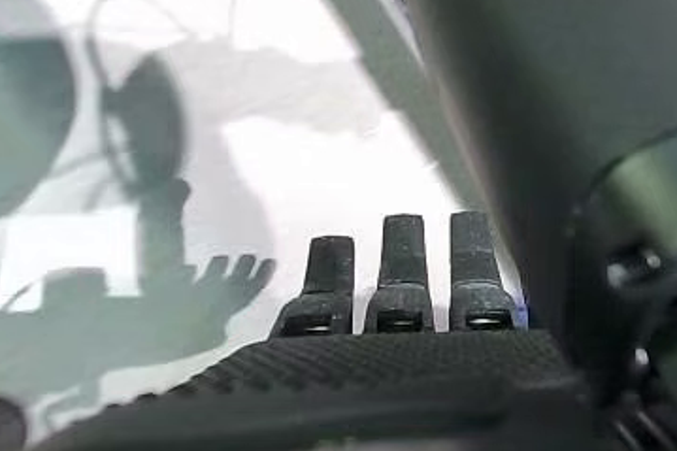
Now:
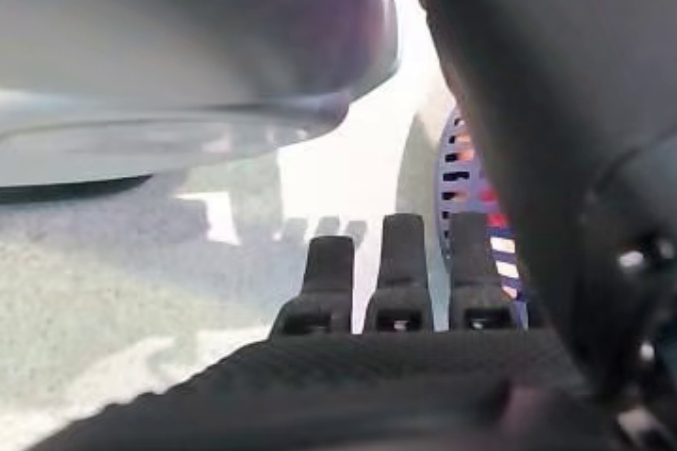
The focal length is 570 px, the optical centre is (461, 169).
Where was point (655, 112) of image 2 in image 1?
moved
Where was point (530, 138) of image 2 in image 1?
on the gripper
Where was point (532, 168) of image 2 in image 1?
on the gripper
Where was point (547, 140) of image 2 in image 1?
on the gripper
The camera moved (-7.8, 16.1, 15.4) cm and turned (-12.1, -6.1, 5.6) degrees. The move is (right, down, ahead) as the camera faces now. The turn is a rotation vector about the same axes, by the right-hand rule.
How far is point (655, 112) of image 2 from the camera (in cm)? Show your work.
In image 1: it moved, so can't triangulate
Estimated depth ~ 5.4 cm
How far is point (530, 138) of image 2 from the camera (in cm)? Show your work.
In image 1: it moves with the camera, so can't triangulate
Estimated depth ~ 6.0 cm
